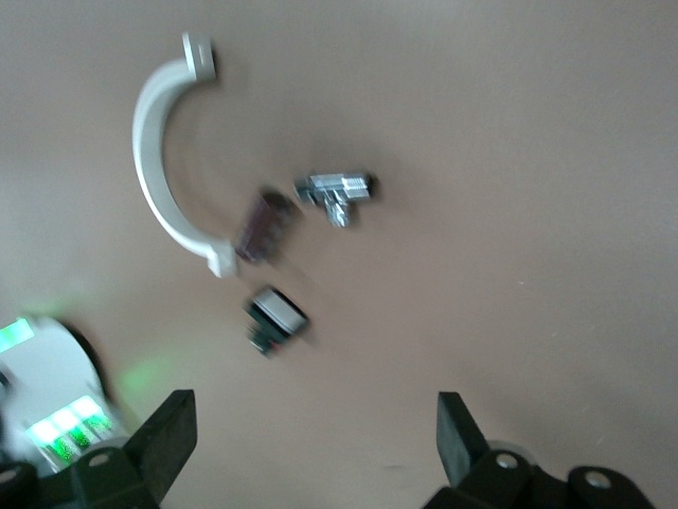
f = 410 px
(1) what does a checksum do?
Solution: It's a short value computed from data so you can check whether the data got changed or corrupted.
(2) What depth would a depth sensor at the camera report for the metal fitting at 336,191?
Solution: 0.304 m
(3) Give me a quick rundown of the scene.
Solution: A slightly blurry view looks down on a plain beige-grey surface with a few small parts near the middle, including a curved white piece and a shiny T-shaped metal one. Black gripper fingers show at the bottom corners, and a white device with bright green lights sits at the lower left.
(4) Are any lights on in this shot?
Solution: Yes, green ones.
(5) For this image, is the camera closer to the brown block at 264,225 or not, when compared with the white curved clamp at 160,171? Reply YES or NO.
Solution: YES
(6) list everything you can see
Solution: A curved white part, a shiny T-shaped metal fitting, a dark brownish-red block, a small dark part with a pale top, a white device with green lights, and black gripper fingers.
